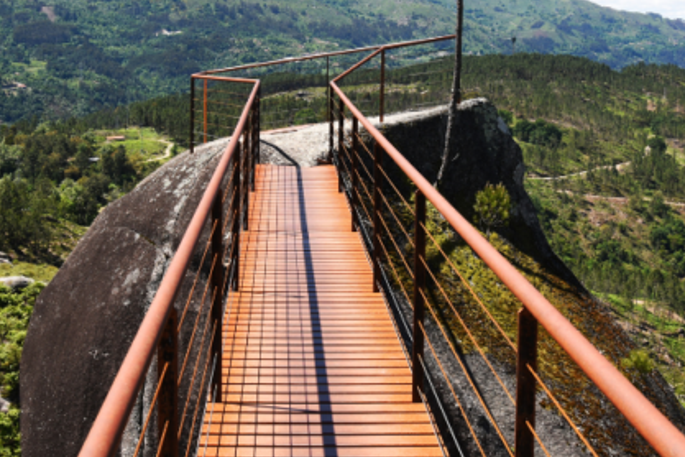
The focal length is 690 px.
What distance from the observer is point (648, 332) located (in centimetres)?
6395

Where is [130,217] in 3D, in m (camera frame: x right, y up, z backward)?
(-2.72, 0.17, -9.12)

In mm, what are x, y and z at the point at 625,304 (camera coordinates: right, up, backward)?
(30955, -8185, -74485)

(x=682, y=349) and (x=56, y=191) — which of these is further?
(x=56, y=191)

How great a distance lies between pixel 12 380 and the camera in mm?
16553

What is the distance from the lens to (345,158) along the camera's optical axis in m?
8.95

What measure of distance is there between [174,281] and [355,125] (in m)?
5.65

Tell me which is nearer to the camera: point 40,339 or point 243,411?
point 243,411

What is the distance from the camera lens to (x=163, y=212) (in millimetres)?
8747

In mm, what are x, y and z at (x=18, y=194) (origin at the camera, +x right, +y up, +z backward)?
(-29190, 3316, -64179)

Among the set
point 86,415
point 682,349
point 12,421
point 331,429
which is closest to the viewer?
point 331,429

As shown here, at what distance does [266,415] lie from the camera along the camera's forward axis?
4215 mm

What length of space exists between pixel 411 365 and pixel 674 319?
266 feet

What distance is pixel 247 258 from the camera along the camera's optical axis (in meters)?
6.86

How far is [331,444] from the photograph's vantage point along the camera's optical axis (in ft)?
12.9

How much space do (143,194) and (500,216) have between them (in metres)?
5.27

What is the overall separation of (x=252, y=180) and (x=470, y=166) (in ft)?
14.1

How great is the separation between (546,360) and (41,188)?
7978 cm

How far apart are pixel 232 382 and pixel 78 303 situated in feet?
15.3

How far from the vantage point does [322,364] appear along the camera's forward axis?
4809 millimetres

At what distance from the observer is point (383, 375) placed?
15.3ft

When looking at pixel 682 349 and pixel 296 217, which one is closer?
pixel 296 217

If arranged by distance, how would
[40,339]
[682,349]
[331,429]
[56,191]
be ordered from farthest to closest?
[56,191] > [682,349] > [40,339] > [331,429]
